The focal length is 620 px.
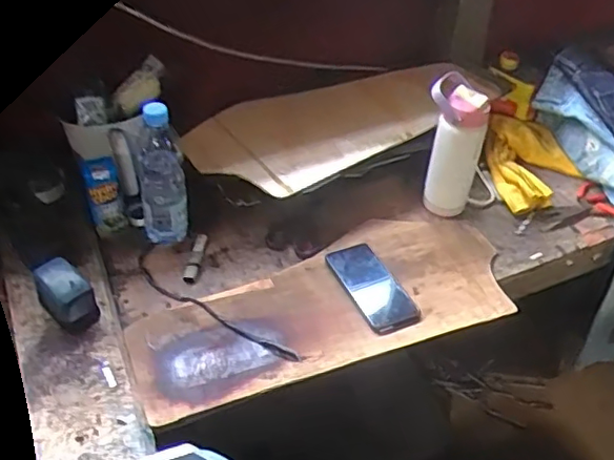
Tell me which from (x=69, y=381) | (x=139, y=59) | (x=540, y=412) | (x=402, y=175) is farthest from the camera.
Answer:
(x=540, y=412)

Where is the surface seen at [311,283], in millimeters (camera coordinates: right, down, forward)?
(7, 78, 915)

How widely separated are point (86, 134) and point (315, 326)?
0.47 meters

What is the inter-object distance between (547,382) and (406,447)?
0.49 m

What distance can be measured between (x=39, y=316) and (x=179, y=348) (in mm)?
191

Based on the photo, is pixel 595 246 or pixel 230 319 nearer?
pixel 230 319

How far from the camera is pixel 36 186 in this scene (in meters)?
0.94

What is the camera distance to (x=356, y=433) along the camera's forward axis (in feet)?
4.82

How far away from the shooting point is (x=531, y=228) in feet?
3.40

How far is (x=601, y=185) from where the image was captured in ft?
3.58

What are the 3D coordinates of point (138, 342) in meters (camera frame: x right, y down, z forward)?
(-0.226, 0.151, 0.835)

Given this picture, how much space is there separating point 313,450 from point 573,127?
0.89m

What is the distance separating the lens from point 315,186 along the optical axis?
95.7cm

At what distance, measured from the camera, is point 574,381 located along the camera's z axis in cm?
170.4

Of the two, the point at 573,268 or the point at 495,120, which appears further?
the point at 495,120

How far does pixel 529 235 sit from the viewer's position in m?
1.02

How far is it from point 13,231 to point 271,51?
52.6 cm

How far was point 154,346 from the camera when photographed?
2.712 feet

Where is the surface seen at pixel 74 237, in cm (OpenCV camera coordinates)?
(-34.9, 1.2, 93.6)

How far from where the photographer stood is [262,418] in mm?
1464

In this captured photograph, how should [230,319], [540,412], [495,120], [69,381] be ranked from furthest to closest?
1. [540,412]
2. [495,120]
3. [230,319]
4. [69,381]

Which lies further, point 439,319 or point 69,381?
point 439,319

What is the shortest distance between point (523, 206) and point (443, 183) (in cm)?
15.3
